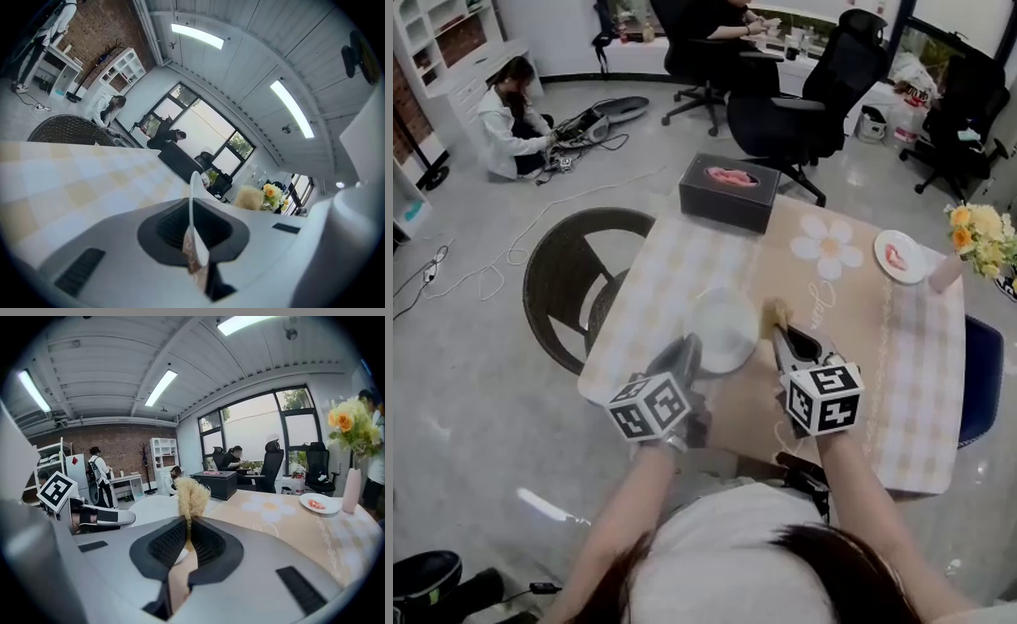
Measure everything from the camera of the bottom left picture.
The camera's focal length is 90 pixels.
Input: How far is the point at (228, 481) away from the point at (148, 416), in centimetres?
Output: 376 centimetres
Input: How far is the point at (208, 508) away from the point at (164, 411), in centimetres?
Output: 298 centimetres
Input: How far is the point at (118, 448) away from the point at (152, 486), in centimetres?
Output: 171 centimetres
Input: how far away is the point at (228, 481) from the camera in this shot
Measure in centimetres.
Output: 33 centimetres
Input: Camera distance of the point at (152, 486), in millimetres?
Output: 3168 millimetres
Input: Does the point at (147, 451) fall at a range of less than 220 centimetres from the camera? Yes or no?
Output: no
